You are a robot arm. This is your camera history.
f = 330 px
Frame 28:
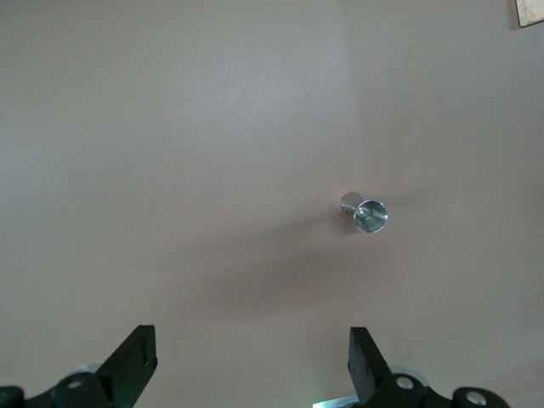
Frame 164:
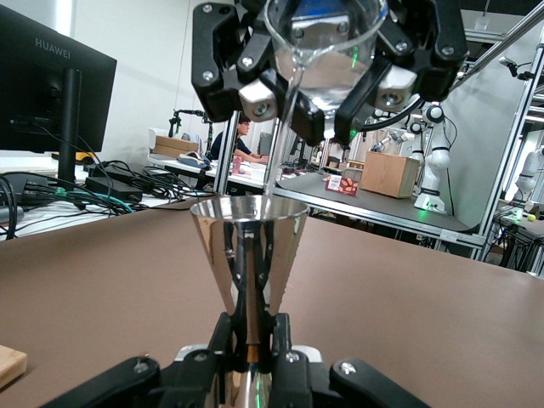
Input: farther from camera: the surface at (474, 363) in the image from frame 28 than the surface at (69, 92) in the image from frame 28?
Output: yes
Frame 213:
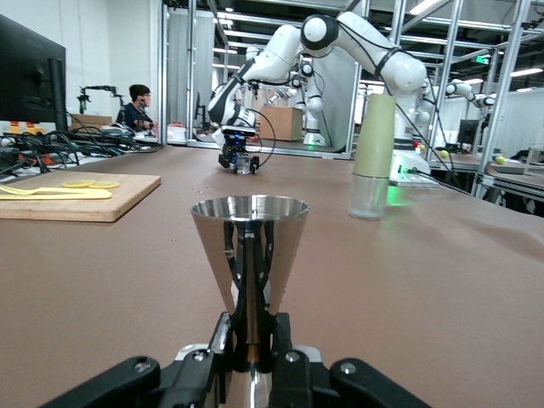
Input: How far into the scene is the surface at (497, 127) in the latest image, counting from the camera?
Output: That's 181.5 cm.
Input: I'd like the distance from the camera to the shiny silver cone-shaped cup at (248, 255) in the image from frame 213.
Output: I'd estimate 11.0 cm.
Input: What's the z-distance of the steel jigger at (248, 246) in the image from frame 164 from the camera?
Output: Looks like 10.8 cm.
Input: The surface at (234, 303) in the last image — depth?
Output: Around 12.2 cm.
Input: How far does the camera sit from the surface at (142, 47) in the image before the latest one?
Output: Around 326.4 cm.
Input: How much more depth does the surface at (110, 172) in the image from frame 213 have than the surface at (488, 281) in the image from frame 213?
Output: 51.1 cm farther.
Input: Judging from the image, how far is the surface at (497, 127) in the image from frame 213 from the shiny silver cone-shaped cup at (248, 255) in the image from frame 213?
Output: 216.2 cm
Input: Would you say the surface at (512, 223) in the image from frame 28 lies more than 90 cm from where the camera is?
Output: no
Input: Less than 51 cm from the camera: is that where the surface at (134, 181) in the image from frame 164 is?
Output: no
